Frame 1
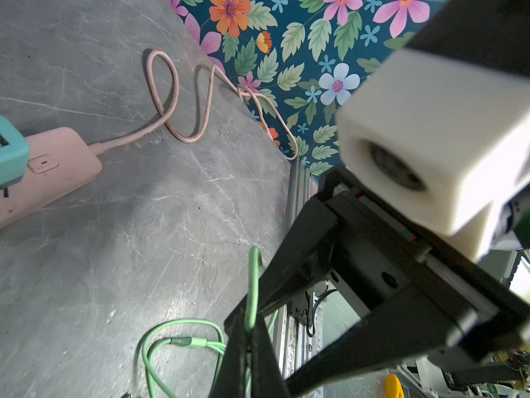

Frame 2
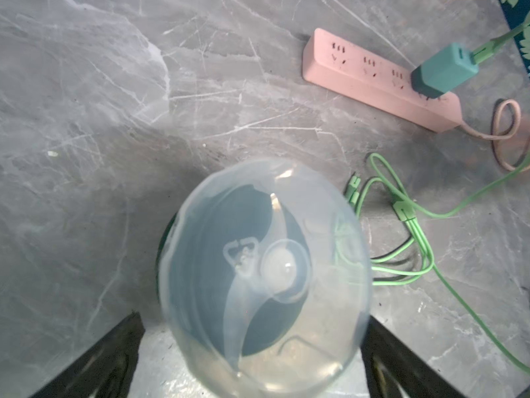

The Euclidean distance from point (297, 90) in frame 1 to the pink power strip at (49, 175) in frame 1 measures 50.5 cm.
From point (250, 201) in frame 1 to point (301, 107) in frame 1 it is 29.3 cm.
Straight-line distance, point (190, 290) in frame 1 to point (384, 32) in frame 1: 55.6 cm.
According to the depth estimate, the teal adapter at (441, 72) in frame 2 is 25.6 cm from the camera.
